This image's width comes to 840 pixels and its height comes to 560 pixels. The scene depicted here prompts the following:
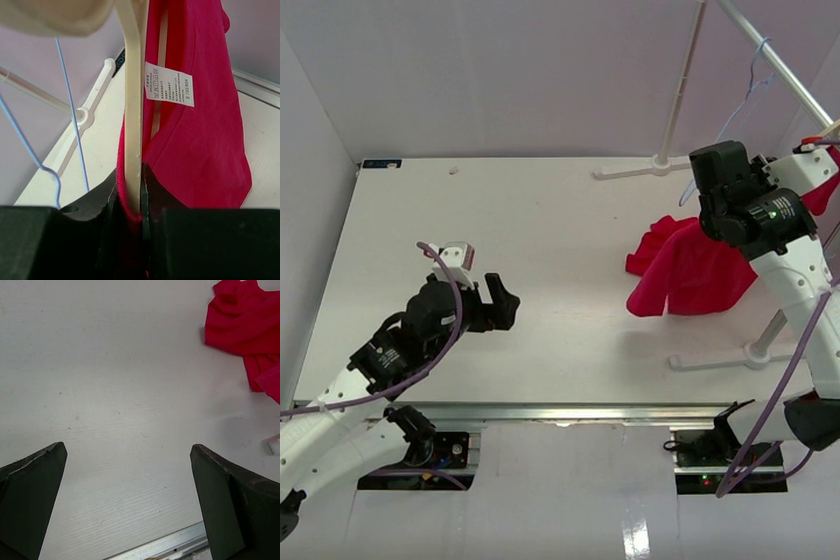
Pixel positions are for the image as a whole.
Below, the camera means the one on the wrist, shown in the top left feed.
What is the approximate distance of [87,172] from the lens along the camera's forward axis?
1.999ft

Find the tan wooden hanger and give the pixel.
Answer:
[132, 111]

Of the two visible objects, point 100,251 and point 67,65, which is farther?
point 67,65

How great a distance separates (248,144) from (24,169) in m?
0.603

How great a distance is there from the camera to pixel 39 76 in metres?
0.561

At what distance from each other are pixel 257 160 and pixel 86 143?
1.415 feet

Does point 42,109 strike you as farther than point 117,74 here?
No

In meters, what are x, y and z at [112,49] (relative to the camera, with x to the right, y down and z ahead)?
(-0.079, -0.262, 0.668)

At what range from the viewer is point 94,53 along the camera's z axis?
2.080ft

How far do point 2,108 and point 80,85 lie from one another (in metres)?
0.208

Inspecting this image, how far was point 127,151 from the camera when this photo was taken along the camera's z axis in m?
0.102

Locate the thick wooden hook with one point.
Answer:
(45, 14)

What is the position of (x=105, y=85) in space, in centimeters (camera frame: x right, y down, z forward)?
(-9.9, -15.6, 65.8)

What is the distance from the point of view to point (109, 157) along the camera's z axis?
1.946ft

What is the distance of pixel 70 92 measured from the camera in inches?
25.02

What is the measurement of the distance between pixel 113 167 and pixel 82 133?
15.1 centimetres

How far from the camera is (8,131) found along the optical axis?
1.891ft

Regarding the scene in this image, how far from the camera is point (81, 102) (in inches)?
26.93

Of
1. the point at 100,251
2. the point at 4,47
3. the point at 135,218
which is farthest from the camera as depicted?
the point at 4,47

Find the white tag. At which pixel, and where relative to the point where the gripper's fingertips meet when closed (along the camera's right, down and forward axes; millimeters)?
[168, 83], offset (23, -57, 6)
